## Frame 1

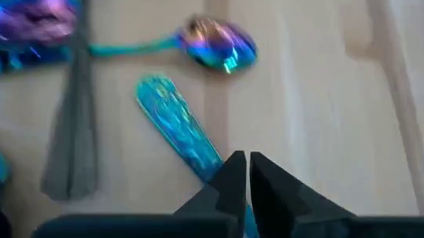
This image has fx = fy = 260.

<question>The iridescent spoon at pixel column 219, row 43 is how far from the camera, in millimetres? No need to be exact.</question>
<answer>About 133 mm</answer>
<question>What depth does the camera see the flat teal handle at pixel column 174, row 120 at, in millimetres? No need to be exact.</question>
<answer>About 123 mm</answer>
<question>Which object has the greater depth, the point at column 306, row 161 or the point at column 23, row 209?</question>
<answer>The point at column 306, row 161</answer>
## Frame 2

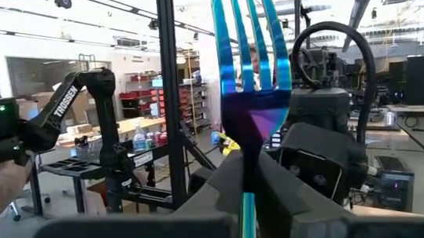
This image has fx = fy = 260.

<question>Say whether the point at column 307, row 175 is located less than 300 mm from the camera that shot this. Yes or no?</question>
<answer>Yes</answer>
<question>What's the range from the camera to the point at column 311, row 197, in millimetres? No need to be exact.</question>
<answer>About 65 mm</answer>
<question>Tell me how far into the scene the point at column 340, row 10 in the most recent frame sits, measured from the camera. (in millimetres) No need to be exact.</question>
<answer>About 4297 mm</answer>
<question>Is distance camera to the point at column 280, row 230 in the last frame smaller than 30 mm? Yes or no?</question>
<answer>No</answer>
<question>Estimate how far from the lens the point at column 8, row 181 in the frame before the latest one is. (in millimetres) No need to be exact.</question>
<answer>About 108 mm</answer>
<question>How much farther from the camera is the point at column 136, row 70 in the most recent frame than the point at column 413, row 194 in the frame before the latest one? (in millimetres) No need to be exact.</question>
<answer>5123 mm</answer>
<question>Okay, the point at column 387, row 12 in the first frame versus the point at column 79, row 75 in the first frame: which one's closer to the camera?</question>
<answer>The point at column 79, row 75 in the first frame</answer>
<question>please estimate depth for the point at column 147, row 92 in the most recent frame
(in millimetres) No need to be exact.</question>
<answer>About 5157 mm</answer>
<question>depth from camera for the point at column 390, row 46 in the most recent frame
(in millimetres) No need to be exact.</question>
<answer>About 4616 mm</answer>
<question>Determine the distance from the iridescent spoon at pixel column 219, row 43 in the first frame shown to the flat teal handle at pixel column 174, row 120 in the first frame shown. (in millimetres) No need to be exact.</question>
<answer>About 47 mm</answer>
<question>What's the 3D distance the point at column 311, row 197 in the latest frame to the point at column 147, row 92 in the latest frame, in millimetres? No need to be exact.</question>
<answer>About 5285 mm</answer>
